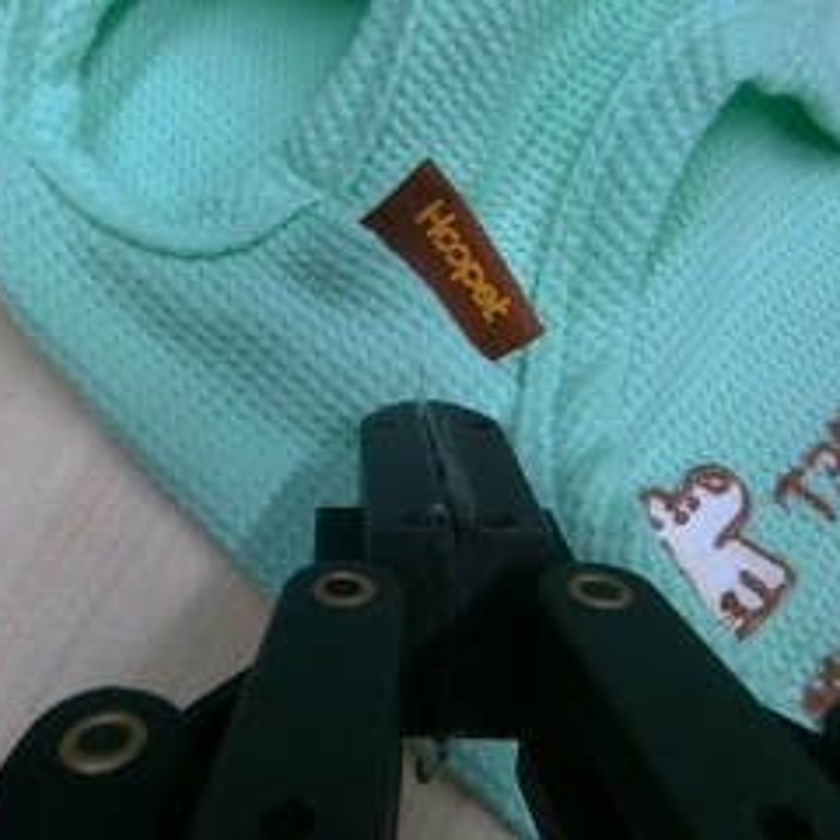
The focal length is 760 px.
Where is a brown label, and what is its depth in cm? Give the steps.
Pixel: (453, 260)
Edge pixels: (396, 190), (530, 338)
Size in pixels = √((530 - 396)² + (338 - 190)²) = 200 px
Actual size ≈ 2.6 cm
Distance from the camera = focal length · actual size / size in pixels = 760 · 2.6 / 200 = 9.9 cm
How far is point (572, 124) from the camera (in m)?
0.112
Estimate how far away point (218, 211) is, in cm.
10.1
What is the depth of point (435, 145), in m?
0.104
